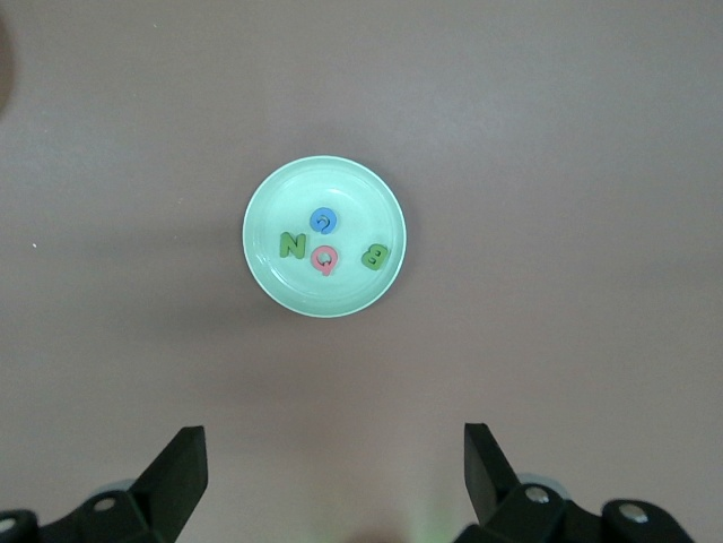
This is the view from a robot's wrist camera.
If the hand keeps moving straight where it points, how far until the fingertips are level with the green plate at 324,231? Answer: Around 15.5 inches forward.
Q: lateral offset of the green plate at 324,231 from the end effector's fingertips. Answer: Something like 1.4 inches to the left.
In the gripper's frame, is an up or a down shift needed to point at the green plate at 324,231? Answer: Move up.
